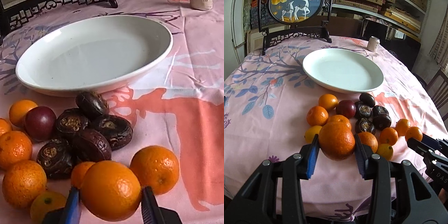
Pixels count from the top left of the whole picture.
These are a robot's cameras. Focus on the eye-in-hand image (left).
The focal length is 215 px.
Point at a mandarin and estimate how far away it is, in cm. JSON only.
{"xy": [111, 190], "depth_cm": 10.9}
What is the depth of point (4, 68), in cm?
40.9
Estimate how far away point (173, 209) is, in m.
0.164
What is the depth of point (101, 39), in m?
0.378
